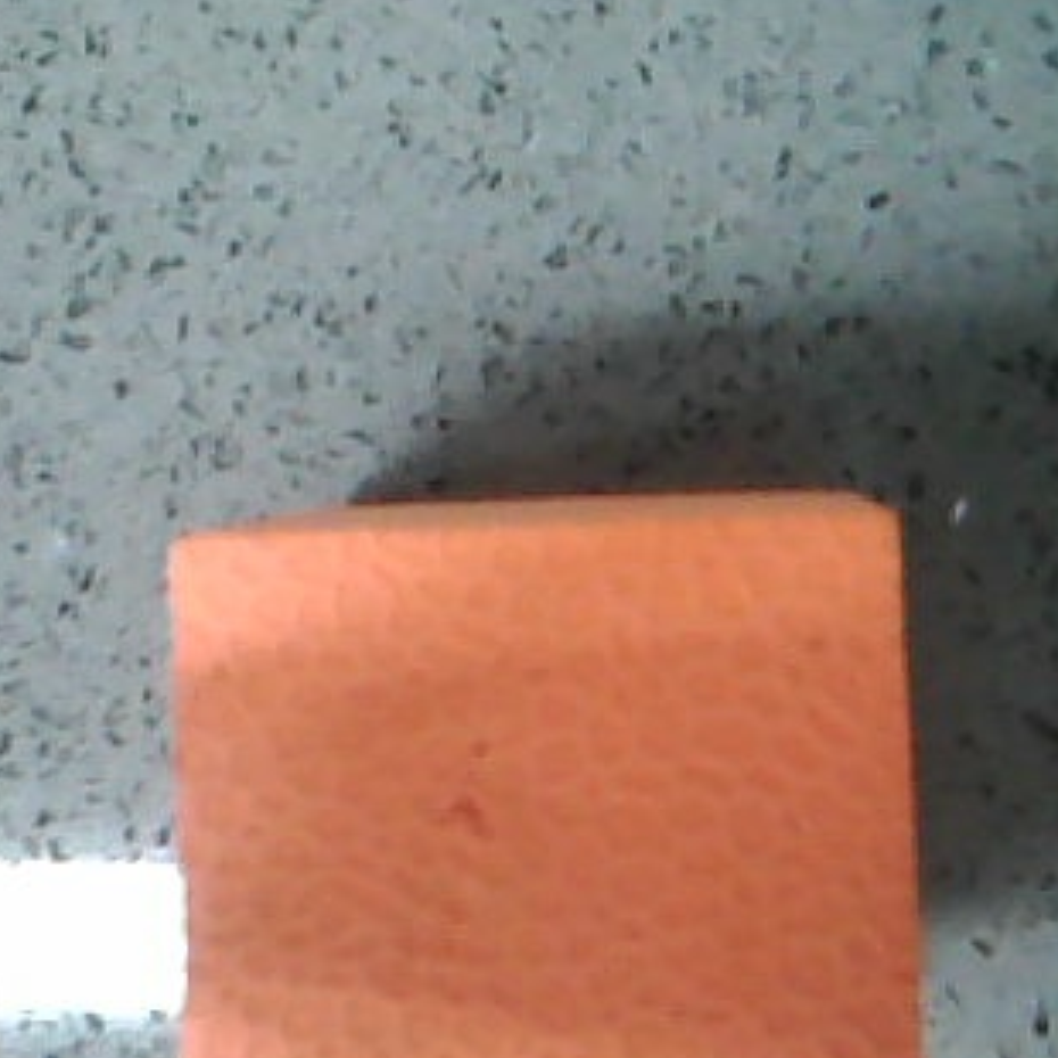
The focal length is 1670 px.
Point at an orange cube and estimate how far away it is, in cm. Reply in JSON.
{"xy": [547, 800], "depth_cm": 13.0}
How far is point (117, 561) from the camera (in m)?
0.199
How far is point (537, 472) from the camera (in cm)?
19.3
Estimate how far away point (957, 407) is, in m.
0.189
